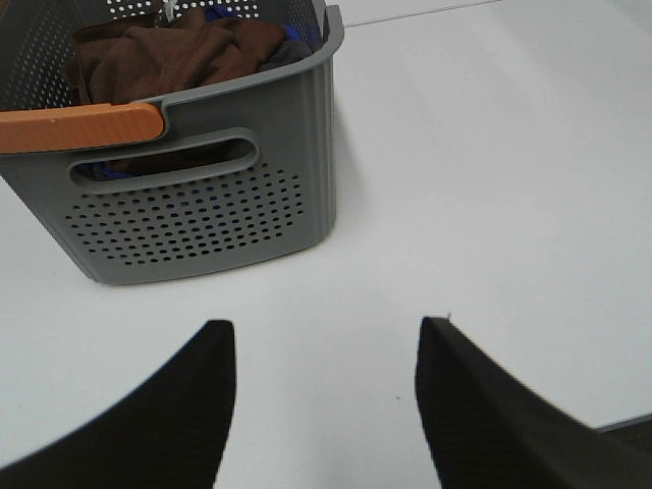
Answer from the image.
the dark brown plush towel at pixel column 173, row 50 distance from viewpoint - 17in
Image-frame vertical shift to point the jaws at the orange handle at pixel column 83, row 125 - up
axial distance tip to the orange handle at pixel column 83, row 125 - 8in
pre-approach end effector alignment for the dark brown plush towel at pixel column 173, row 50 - 5in left and 2in up
